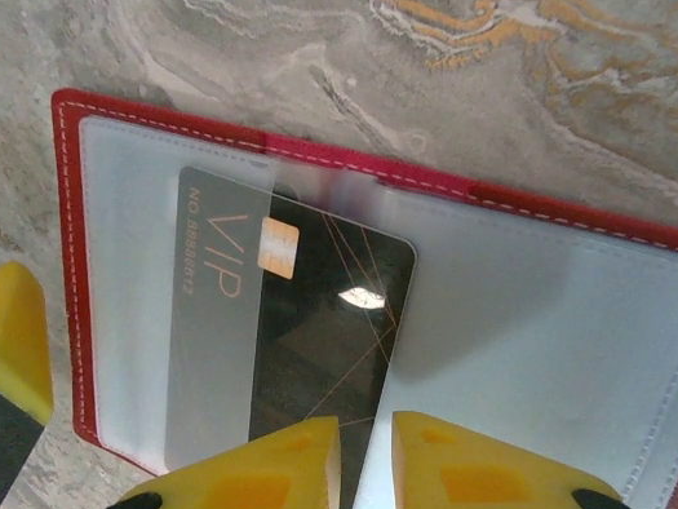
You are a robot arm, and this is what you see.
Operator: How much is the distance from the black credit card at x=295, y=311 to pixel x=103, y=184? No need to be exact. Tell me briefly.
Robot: About 6 cm.
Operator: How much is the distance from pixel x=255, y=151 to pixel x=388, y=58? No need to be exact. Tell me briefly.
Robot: About 3 cm.
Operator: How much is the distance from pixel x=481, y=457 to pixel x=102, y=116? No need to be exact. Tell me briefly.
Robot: About 11 cm.
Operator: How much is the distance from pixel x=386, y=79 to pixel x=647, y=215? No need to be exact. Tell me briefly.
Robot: About 5 cm.
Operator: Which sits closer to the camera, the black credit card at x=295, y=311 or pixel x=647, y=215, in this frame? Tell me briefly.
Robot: Pixel x=647, y=215 is closest.
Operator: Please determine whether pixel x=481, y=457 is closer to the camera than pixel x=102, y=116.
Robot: Yes.
